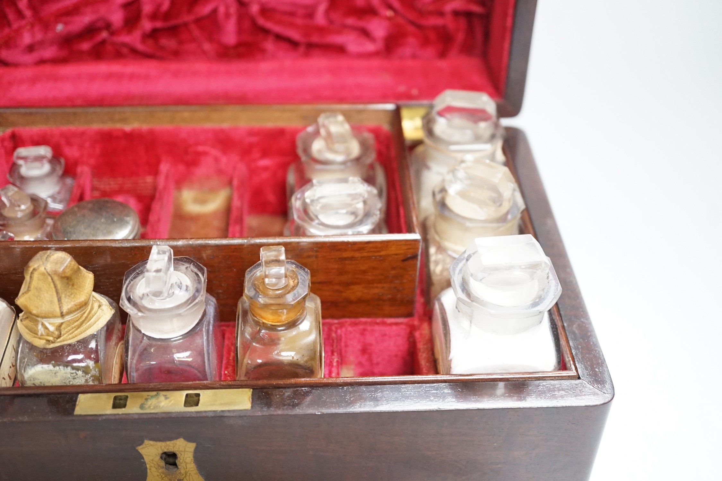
Q: Depth check: which is nearer the camera, the brass escutcheon plate near [164, 401] or the silver metal lid near [97, 220]?
A: brass escutcheon plate
Q: Depth check: which is nearer the camera, the glass bottle near [468, 214] or the bottle with yellow residue near [278, 321]?
A: bottle with yellow residue
Q: Depth check: which is nearer the camera, the spot at pixel [0, 64] or the clear glass jar near [497, 309]?
A: clear glass jar near [497, 309]
Q: Has the spot at pixel [707, 160] got more than 300 mm of space between it and the camera? Answer yes or no.
A: Yes
Q: Checking: how far is the spot at pixel [610, 296] from my camera right now in mm? Leave out the unit.
A: 563
Q: Tell me how far into the scene the spot at pixel [463, 1] sits, measured from the camera. Measure in mm. Leave out the unit.
A: 574
